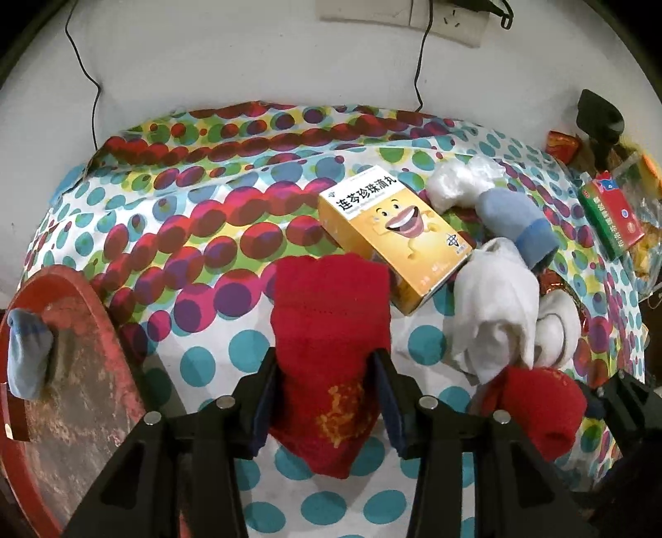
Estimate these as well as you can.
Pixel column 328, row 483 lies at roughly ten centimetres from the camera.
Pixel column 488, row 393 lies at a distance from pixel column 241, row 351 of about fourteen centimetres.
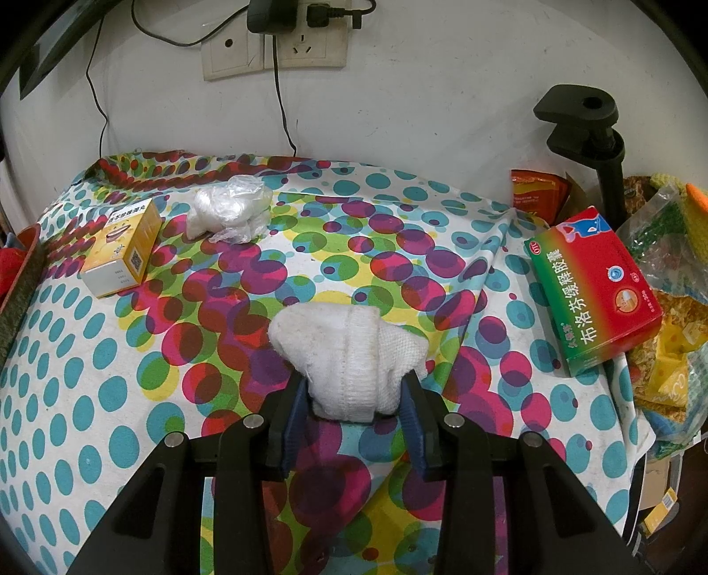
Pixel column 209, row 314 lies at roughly fifteen centimetres from the camera.
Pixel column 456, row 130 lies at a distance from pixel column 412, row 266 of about sixteen centimetres.
